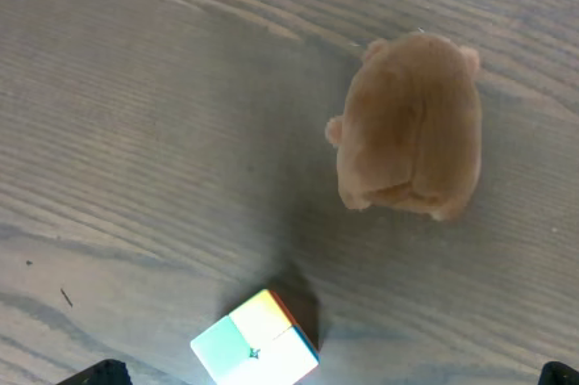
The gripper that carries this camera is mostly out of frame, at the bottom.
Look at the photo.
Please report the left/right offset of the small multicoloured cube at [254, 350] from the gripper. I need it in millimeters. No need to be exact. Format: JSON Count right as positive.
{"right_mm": -37}
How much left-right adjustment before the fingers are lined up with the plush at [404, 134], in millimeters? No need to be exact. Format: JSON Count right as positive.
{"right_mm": 41}
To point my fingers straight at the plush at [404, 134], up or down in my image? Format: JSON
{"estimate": "up"}
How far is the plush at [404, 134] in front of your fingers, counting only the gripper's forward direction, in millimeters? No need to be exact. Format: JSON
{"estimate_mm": 152}
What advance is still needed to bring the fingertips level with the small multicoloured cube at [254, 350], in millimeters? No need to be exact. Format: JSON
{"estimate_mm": 102}
